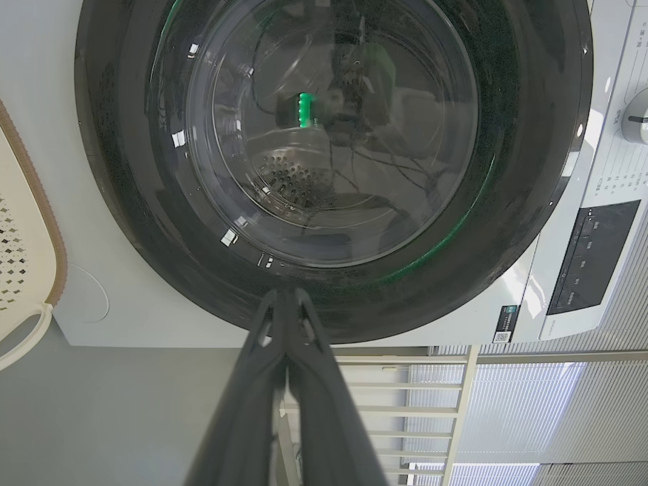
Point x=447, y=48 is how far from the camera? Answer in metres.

0.306

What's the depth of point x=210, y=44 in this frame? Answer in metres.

0.308

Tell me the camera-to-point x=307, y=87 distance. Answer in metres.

0.342

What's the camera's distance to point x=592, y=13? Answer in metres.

0.273

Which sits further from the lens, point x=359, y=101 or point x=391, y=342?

point x=391, y=342

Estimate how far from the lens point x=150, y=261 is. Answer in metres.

0.362

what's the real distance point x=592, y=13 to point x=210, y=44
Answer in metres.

0.320

